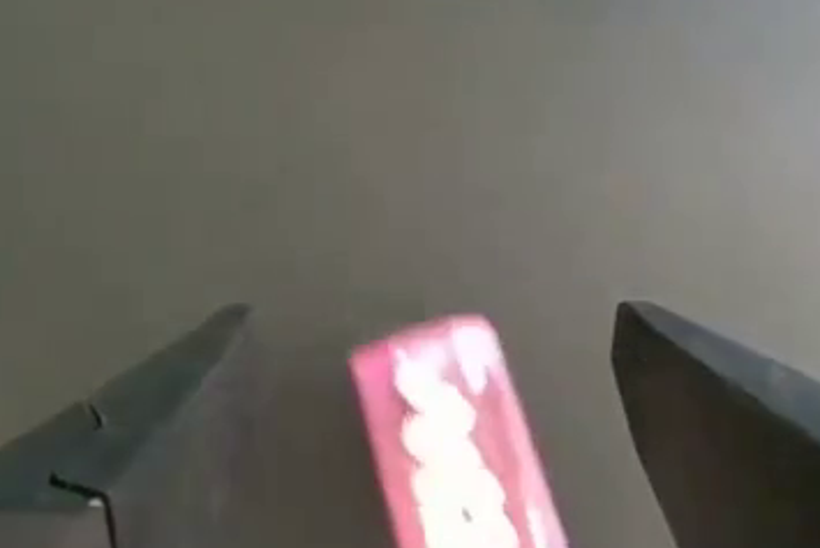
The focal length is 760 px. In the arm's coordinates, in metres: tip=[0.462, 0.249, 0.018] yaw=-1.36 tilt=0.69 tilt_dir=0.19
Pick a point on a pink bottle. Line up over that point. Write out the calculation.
Pink bottle: at (463, 482)
Spot straight below the gripper: (452, 349)
Offset right in the picture ~ 0.001 m
Offset up in the picture ~ -0.019 m
Picture right, in the arm's axes = (cos(yaw), sin(yaw)) = (cos(-1.36), sin(-1.36)) = (0.209, -0.978)
Picture up, in the arm's axes = (-sin(yaw), cos(yaw)) = (0.978, 0.209)
Move = offset right * picture right + offset up * picture up = 0.001 * (0.209, -0.978) + (-0.019) * (0.978, 0.209) = (-0.018, -0.005) m
Target = tip + move = (0.462, 0.249) + (-0.018, -0.005) = (0.444, 0.244) m
Length of the move = sqrt((-0.018)**2 + (-0.005)**2) = 0.019 m
Lined up already (within 0.02 m)? 0.019 < 0.02, so yes
